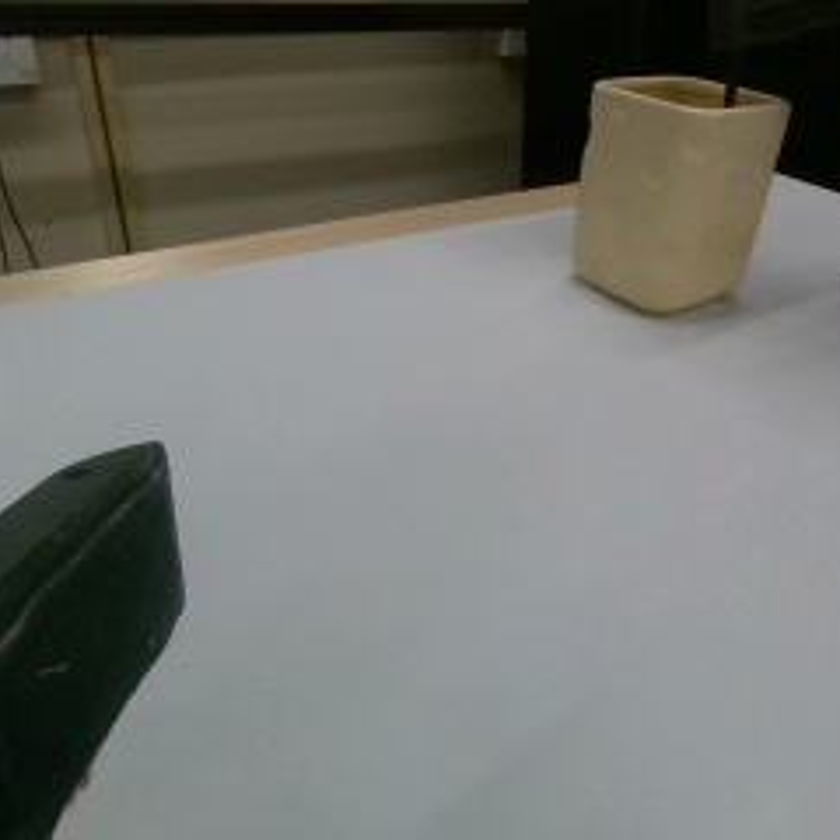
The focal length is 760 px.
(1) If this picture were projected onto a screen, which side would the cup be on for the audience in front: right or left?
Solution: right
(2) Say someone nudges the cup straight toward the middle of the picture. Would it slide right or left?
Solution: left
